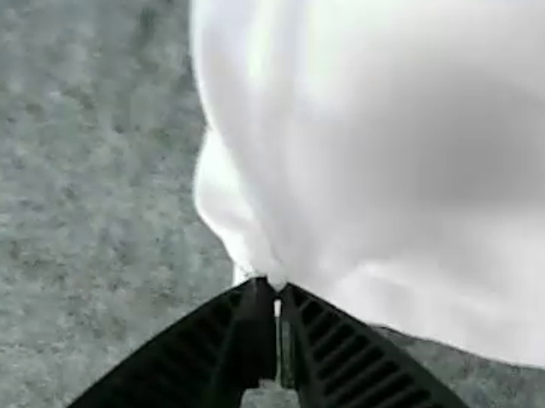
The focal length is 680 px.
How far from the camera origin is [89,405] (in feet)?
0.31

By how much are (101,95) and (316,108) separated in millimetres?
45

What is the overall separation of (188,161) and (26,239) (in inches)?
1.78

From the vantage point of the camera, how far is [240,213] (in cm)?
14.6

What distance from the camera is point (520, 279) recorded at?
0.512 ft

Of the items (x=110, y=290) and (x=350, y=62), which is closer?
(x=350, y=62)

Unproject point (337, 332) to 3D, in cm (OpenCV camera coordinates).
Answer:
(1.1, 2.1, 11.4)

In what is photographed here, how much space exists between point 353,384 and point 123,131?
75mm

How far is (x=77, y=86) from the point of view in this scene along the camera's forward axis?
14.0 cm

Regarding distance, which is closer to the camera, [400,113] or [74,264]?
[400,113]

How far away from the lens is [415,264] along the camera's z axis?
15.3 centimetres

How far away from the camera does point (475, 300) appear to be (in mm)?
158

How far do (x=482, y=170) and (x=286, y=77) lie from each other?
45mm

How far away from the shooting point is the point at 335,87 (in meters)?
0.13

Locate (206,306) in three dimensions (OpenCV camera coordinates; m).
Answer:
(-0.012, 0.018, 0.122)

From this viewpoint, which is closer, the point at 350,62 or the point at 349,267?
the point at 350,62

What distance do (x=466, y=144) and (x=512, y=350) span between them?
0.203 feet

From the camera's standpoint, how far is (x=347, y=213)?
14.6 centimetres

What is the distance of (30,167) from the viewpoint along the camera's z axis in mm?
152

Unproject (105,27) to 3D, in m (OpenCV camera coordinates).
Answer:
(-0.032, -0.034, 0.133)

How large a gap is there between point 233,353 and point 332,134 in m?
0.05
